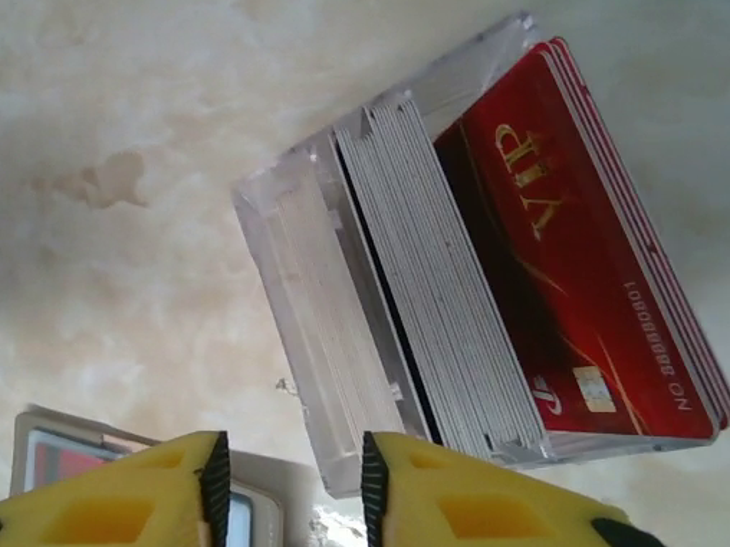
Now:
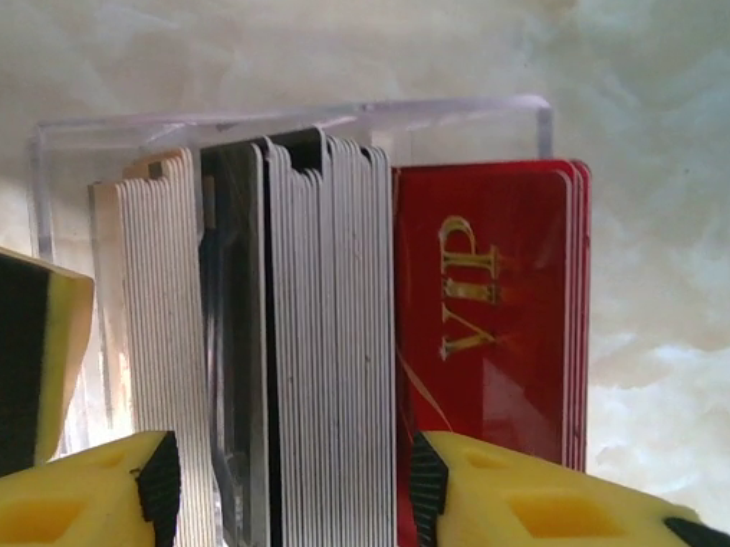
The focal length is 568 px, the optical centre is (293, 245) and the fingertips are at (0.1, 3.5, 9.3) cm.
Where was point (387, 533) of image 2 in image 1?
[517, 385]
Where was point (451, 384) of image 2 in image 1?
[552, 256]
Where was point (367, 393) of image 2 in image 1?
[457, 269]
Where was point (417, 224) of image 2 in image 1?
[481, 146]
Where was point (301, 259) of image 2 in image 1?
[376, 193]
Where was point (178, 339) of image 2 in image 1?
[335, 282]
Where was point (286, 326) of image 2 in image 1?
[381, 240]
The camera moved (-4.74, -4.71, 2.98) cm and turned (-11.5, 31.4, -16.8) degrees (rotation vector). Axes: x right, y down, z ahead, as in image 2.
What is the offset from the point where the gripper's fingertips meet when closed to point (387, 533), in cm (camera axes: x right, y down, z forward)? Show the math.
Match in image 1: (517, 385)
Lens distortion: small
Corrected for the turn = (517, 385) rotated by (11.5, -31.4, 16.8) degrees = (166, 273)
Disparity in y = 273 - 533 = -260 px
Pixels from centre = 273 - 245 = 28 px
Depth = (focal length * move down - pixels from centre * move ahead) / disparity = (568 * (-4.71) - 28 * 2.98) / (-260) = (-2675.28 - 83.44) / (-260) = -2758.72 / (-260) = 10.6 cm
Right of the camera = (x - centre x) * depth / focal length = (387 - 293) * 10.6 / 568 = 1.8 cm
Down from the camera = (y - centre y) * depth / focal length = (533 - 245) * 10.6 / 568 = 5.4 cm
Offset = (right, down, depth) - fingertips = (1.8, 5.4, 10.6) - (0.1, 3.5, 9.3) = (1.7, 1.9, 1.3) cm
Between the fingers? no
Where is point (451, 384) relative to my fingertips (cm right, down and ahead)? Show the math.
Match in image 1: (552, 256)
Lens distortion: small
Corrected for the turn = (552, 256) rotated by (11.5, -31.4, 16.8) degrees = (232, 169)
Disparity in x = 232 - 451 = -219 px
Pixels from centre = 232 - 293 = -61 px
Depth = (focal length * move right - pixels from centre * move ahead) / disparity = (568 * (-4.74) - (-61) * 2.98) / (-219) = (-2692.32 - (-181.78)) / (-219) = -2510.54 / (-219) = 11.5 cm
Right of the camera = (x - centre x) * depth / focal length = (451 - 293) * 11.5 / 568 = 3.2 cm
Down from the camera = (y - centre y) * depth / focal length = (384 - 245) * 11.5 / 568 = 2.8 cm
Offset = (right, down, depth) - fingertips = (3.2, 2.8, 11.5) - (0.1, 3.5, 9.3) = (3.1, -0.7, 2.2) cm
Between the fingers? no
